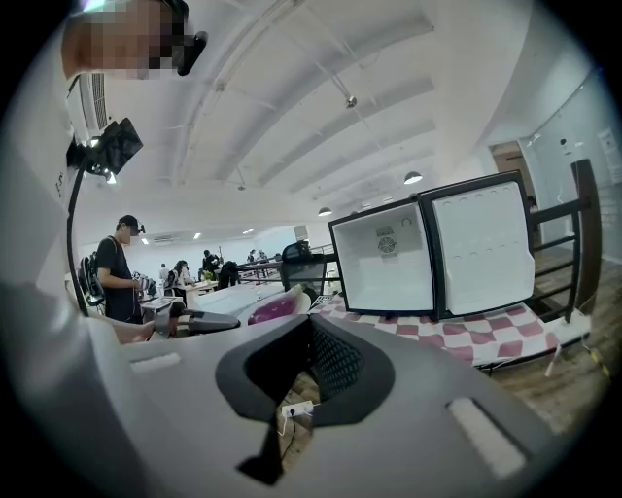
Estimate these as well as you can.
real distance the surface at (187, 180) to the eggplant at (274, 309): 4.86 m
real distance the surface at (376, 183) to the surface at (245, 142): 4.65 m
real distance the surface at (363, 183) to the surface at (288, 114): 3.86 m
